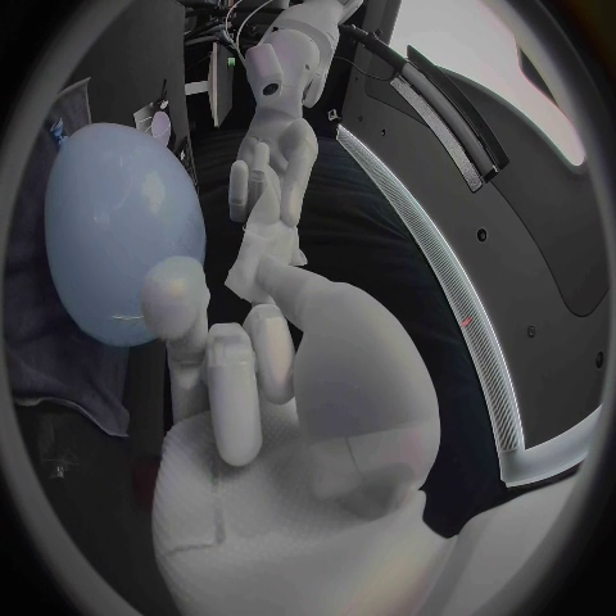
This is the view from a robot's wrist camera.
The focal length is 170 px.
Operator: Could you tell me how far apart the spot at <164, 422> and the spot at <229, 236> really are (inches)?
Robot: Close to 30.7 inches.
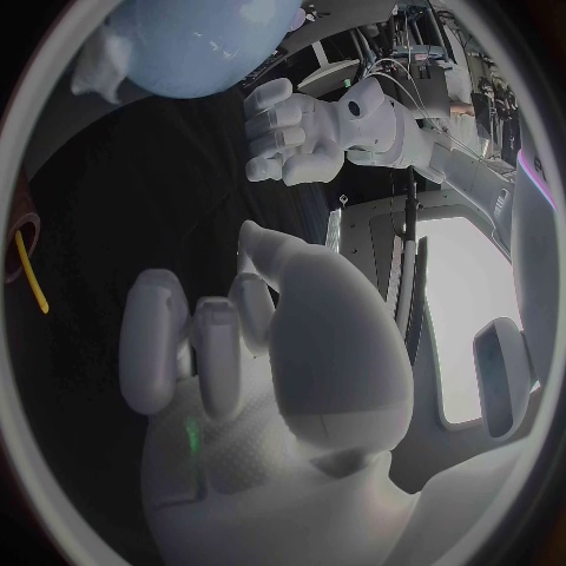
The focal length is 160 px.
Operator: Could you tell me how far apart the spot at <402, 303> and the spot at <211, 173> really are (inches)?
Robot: Close to 34.6 inches.
